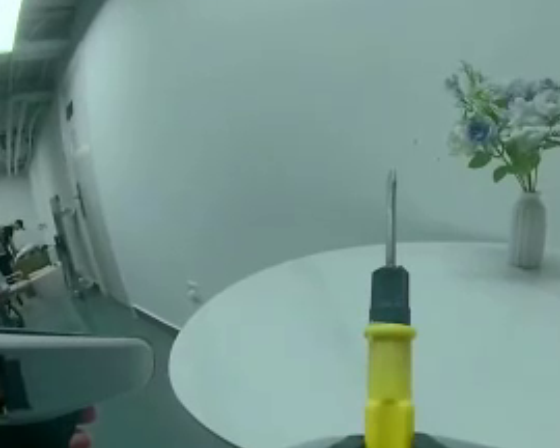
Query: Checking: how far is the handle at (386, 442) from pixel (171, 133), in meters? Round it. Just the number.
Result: 1.5
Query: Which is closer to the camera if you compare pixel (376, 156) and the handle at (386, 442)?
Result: handle at (386, 442)
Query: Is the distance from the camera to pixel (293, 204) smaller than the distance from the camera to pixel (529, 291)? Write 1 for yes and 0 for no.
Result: 0
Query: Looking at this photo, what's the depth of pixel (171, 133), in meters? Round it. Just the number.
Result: 1.5
